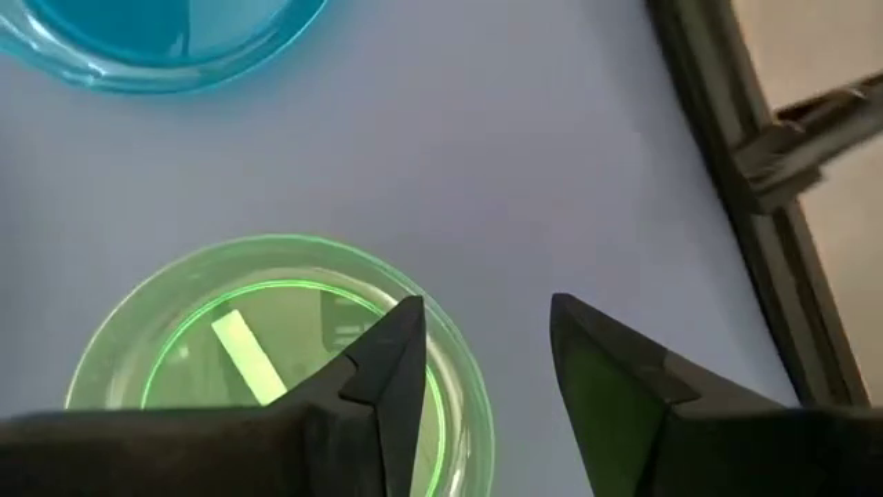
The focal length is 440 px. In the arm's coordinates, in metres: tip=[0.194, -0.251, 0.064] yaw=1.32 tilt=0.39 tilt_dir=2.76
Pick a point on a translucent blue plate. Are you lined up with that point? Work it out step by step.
Translucent blue plate: at (120, 46)
Spot straight below the gripper: (457, 297)
Error right in the picture ~ -0.135 m
Error up in the picture ~ 0.101 m
Picture right, in the arm's axes = (cos(yaw), sin(yaw)) = (cos(1.32), sin(1.32)) = (0.248, 0.969)
Picture up, in the arm's axes = (-sin(yaw), cos(yaw)) = (-0.969, 0.248)
Move = error right * picture right + error up * picture up = -0.135 * (0.248, 0.969) + 0.101 * (-0.969, 0.248) = (-0.131, -0.106) m
New position = tip + move = (0.194, -0.251) + (-0.131, -0.106) = (0.063, -0.357) m
Distance to move = sqrt((-0.131)**2 + (-0.106)**2) = 0.169 m
Lined up (within 0.02 m)? 0.169 >= 0.02, so no
